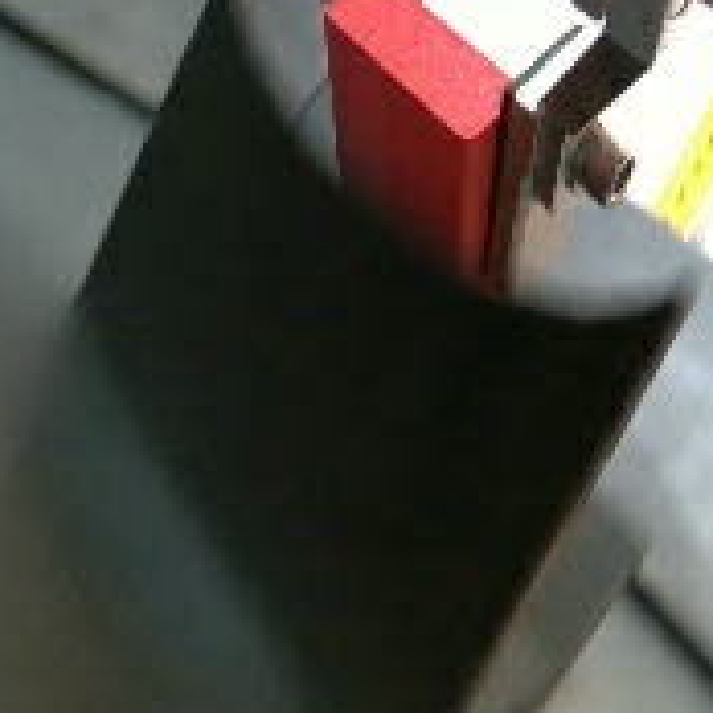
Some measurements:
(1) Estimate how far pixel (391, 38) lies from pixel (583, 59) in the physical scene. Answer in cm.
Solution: 3.6
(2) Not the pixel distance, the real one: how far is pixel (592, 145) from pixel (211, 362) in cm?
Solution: 8.2
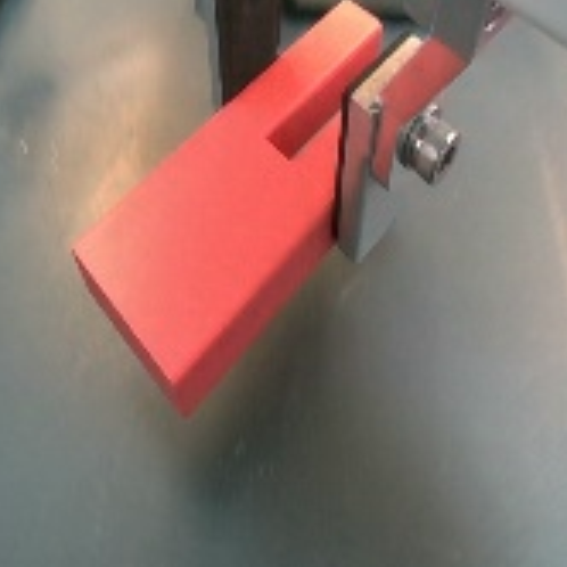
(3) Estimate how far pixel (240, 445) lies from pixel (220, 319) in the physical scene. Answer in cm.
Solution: 4.3
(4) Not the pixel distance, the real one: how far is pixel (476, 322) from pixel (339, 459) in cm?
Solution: 5.8
